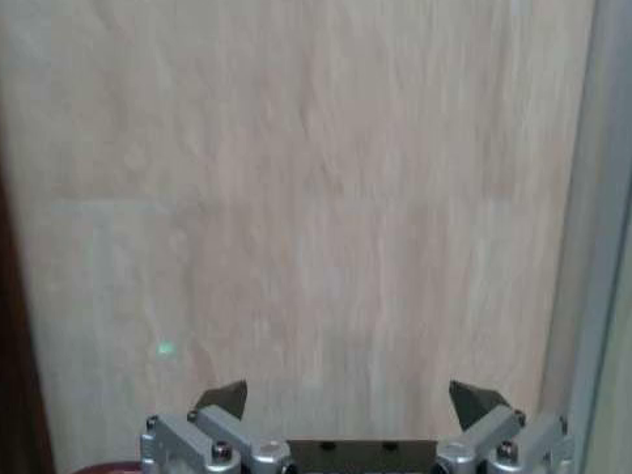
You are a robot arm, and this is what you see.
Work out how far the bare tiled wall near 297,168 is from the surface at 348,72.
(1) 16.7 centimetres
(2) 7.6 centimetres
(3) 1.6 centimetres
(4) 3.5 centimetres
(2) 7.6 centimetres
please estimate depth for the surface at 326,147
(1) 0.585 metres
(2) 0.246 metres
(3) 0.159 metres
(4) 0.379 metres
(4) 0.379 metres
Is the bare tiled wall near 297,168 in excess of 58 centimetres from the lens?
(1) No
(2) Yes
(1) No
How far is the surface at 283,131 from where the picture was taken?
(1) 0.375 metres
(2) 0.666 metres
(1) 0.375 metres
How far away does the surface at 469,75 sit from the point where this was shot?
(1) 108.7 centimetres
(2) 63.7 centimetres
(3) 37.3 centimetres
(3) 37.3 centimetres
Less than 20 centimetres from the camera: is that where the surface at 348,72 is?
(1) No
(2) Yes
(1) No
